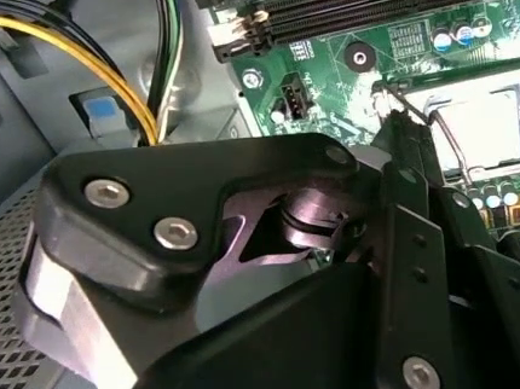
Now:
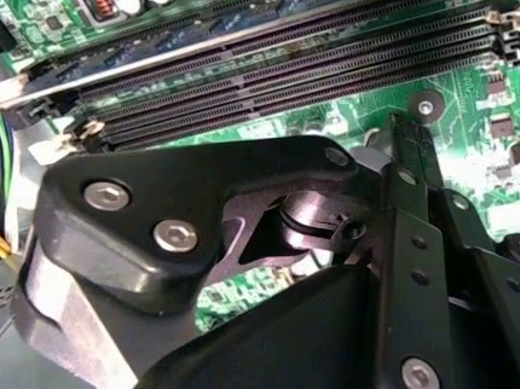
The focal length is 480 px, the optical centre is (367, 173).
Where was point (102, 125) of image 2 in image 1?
[267, 15]
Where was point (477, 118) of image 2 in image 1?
out of view
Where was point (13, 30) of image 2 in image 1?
out of view
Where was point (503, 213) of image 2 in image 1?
out of view
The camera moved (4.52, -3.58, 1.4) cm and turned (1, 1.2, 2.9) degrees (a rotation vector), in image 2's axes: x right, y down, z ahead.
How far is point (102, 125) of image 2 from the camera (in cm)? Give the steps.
In image 1: (267, 15)
Lens distortion: small
Without the rotation = (267, 15) rotated by (-1, -1.2, -2.9) degrees = (249, 29)
Shift in x = 249 − 102 = 147 px
Pixels from centre = 249 − 367 = -118 px
Depth = (focal length × move right − pixels from centre × move ahead) / shift = (480 × 4.52 − (-118) × 1.4) / 147 = (2169.6 − (-165.2)) / 147 = 2334.8 / 147 = 15.9 cm
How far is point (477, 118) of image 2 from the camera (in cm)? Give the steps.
In image 1: out of view, so can't triangulate
Estimated depth ≈ 15.6 cm
